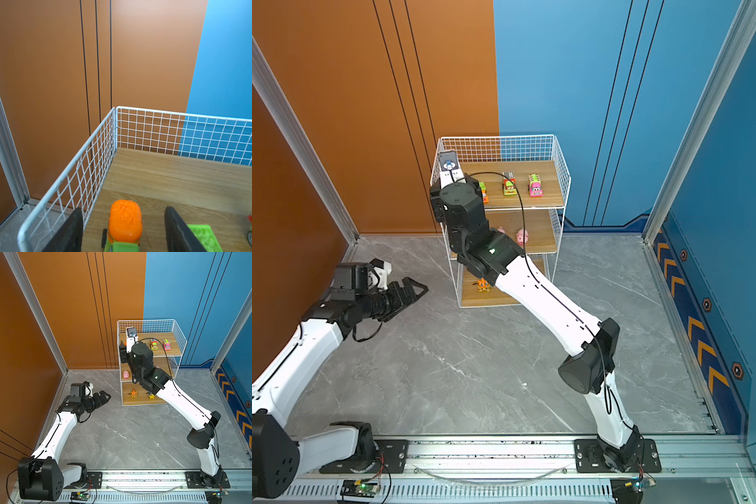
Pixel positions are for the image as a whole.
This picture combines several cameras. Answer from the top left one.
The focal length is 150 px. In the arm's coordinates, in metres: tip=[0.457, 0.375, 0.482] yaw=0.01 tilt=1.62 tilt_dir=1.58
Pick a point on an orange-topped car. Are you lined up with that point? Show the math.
Orange-topped car: at (124, 221)
Spot straight below the gripper: (121, 215)
Gap right in the image ≈ 0.002 m
Gap up in the image ≈ -0.003 m
Image right, in the arm's axes = (cos(yaw), sin(yaw)) = (cos(0.01), sin(0.01)) = (1.000, 0.010)
Image up, in the arm's axes = (-sin(yaw), cos(yaw)) = (-0.010, 1.000)
Move = gap right × image right + gap up × image up = 0.002 × (1.000, 0.010) + (-0.003) × (-0.010, 1.000) = (0.002, -0.003) m
New position = tip + move = (0.457, 0.375) + (0.002, -0.003) = (0.459, 0.372) m
Distance to move = √(0.002² + (-0.003)²) = 0.004 m
Lined up (within 0.02 m)? 0.004 < 0.02, so yes
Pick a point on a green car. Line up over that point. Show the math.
Green car: at (204, 238)
Spot straight below the gripper: (121, 215)
Gap right in the image ≈ 0.058 m
Gap up in the image ≈ 0.001 m
Image right, in the arm's axes = (cos(yaw), sin(yaw)) = (cos(0.01), sin(0.01)) = (1.000, 0.010)
Image up, in the arm's axes = (-sin(yaw), cos(yaw)) = (-0.010, 1.000)
Move = gap right × image right + gap up × image up = 0.058 × (1.000, 0.010) + 0.001 × (-0.010, 1.000) = (0.058, 0.002) m
New position = tip + move = (0.457, 0.375) + (0.058, 0.002) = (0.515, 0.377) m
Distance to move = √(0.058² + 0.002²) = 0.058 m
Lined up before the move (within 0.02 m)? 0.058 ≥ 0.02, so no
